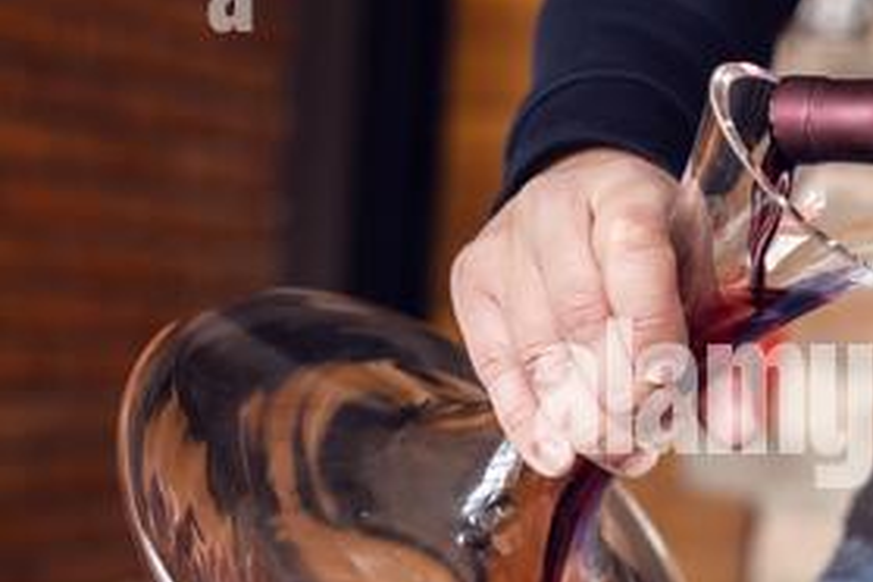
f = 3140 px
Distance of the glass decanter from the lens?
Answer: 101.7 cm, roughly.
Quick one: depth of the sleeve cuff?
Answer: I'd estimate 102.4 cm.
